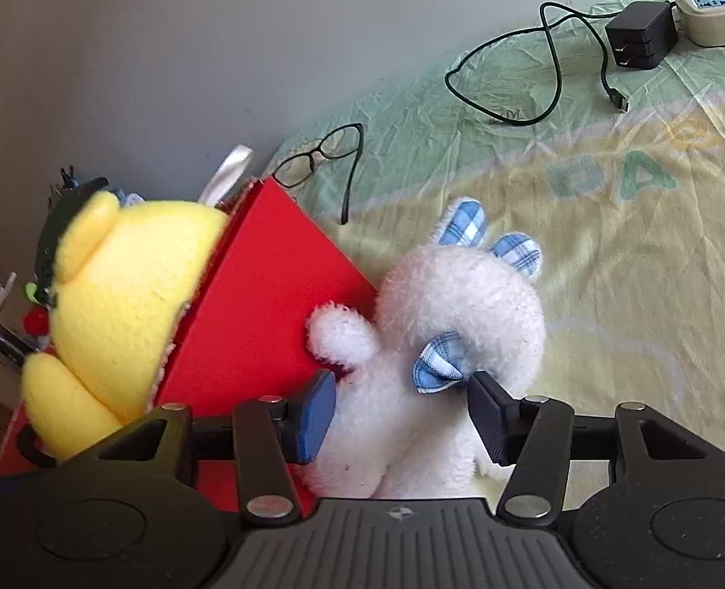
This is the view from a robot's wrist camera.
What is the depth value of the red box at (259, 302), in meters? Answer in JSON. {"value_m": 0.166}
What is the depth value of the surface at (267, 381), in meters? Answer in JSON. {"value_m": 0.162}
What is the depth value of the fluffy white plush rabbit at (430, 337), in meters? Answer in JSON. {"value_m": 0.159}
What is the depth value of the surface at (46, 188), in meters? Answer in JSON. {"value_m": 0.979}
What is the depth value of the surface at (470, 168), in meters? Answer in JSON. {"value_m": 0.323}
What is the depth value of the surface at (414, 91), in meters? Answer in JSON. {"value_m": 0.481}
